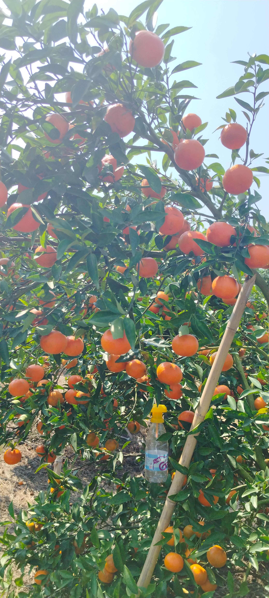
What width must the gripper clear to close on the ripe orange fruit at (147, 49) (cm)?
About 7.3 centimeters
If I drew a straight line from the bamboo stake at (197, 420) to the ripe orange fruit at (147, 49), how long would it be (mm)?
About 785 millimeters
